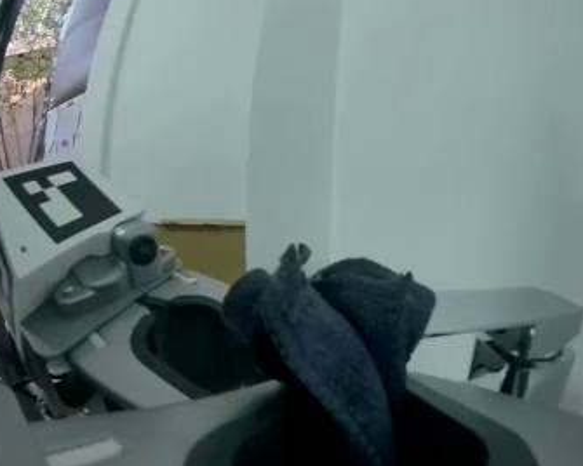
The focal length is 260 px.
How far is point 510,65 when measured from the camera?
0.147 m

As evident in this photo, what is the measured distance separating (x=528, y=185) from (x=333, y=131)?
50.6 centimetres

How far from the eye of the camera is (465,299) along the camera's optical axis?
0.098 m

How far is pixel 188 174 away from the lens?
0.864 m

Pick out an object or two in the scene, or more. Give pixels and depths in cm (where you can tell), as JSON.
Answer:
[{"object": "dark blue terry cloth", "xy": [338, 327]}, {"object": "flat chrome faucet", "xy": [505, 317], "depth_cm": 7.8}]

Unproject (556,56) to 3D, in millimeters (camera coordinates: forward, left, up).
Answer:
(106, -176, 135)

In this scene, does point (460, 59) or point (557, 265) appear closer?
point (557, 265)

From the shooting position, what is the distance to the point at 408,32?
29.5cm

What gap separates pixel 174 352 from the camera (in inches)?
6.34

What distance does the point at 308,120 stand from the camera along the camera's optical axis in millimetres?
592

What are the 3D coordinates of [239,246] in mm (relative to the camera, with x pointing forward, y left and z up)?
(851, 165, -40)

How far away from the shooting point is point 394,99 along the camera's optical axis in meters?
0.337

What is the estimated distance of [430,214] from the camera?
259 millimetres

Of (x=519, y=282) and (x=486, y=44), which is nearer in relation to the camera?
(x=519, y=282)

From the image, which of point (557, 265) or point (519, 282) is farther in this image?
point (519, 282)

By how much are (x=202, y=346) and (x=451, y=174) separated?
261 mm

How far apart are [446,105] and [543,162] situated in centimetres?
13.6

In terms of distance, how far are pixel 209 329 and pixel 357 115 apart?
1.468 ft
